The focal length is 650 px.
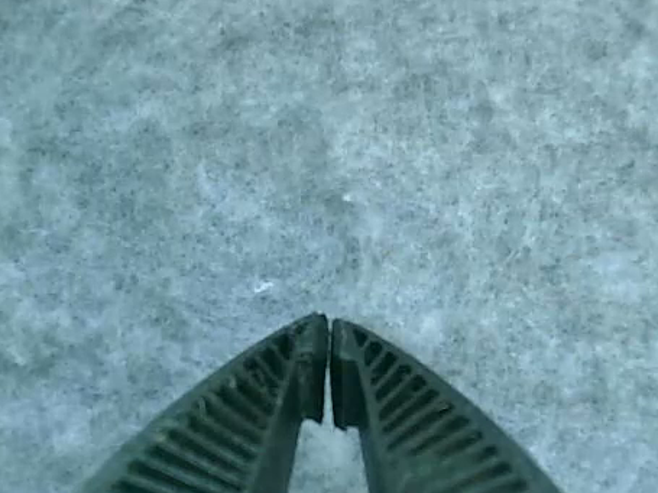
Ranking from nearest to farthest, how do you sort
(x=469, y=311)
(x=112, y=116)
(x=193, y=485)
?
(x=193, y=485) → (x=469, y=311) → (x=112, y=116)

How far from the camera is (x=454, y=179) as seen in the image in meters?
0.15

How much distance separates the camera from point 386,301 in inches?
5.89

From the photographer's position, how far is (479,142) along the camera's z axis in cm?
15.6

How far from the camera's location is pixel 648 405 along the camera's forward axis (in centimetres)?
13.8

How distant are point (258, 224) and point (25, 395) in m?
0.07

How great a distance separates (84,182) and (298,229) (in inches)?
2.18

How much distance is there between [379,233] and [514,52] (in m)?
0.06

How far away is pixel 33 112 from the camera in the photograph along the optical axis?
0.567ft

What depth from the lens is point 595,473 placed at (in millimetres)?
136

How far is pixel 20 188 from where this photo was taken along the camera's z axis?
0.551 ft

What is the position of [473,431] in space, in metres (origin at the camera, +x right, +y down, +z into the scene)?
(0.021, 0.027, 0.095)

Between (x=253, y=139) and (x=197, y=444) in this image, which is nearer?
(x=197, y=444)

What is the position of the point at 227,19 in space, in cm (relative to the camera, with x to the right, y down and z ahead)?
(-2.7, -6.0, 17.3)

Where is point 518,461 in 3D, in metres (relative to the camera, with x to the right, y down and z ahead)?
(0.025, 0.029, 0.088)

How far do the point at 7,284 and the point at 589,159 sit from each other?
0.14 metres

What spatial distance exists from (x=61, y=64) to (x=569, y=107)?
132mm

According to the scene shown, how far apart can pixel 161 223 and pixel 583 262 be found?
10.0 cm

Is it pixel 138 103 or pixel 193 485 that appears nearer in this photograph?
pixel 193 485

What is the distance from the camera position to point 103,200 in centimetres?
16.5

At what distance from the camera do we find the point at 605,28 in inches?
6.25

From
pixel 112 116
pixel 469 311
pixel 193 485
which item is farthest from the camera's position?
pixel 112 116

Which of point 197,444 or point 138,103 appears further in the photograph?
point 138,103
